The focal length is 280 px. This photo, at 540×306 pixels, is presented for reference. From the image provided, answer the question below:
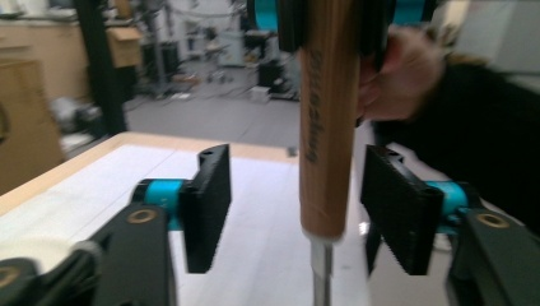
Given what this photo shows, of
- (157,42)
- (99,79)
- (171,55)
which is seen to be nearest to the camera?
(99,79)

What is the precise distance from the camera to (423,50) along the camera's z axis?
0.196 meters

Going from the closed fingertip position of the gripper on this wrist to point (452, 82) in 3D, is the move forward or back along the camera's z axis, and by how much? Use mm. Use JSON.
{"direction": "forward", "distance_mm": 114}

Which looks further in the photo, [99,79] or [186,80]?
[186,80]

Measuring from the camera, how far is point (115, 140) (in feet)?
2.148

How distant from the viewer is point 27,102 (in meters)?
1.490

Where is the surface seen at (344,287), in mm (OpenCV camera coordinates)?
(81, 147, 299)

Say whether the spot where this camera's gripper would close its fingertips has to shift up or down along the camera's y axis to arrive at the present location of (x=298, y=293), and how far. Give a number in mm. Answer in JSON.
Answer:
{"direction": "down", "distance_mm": 142}

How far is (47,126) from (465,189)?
2068 millimetres

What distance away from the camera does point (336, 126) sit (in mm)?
102

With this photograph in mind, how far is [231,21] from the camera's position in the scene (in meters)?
4.476

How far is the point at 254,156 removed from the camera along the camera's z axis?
591 mm

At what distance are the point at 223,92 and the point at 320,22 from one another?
3.584 m

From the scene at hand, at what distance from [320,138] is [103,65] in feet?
4.614

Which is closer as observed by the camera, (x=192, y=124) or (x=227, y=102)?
(x=192, y=124)

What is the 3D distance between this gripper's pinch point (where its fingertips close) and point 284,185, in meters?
0.371

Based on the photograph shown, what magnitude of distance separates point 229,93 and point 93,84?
2.316 meters

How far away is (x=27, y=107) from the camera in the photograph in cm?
149.1

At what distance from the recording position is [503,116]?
232mm

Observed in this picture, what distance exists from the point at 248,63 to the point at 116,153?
178.92 inches

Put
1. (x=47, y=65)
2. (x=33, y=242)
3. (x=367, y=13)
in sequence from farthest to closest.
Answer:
(x=47, y=65)
(x=33, y=242)
(x=367, y=13)

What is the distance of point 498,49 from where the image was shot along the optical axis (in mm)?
4924

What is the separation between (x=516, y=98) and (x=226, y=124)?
7.747 ft

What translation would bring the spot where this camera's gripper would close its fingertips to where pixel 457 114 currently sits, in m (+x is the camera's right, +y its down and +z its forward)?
(0.151, -0.040, 0.122)

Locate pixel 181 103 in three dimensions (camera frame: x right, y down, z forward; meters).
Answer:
(-0.982, -0.538, 3.059)

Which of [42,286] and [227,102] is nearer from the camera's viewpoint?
[42,286]

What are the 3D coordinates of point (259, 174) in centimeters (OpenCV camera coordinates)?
(-2.0, 4.0, 51.1)
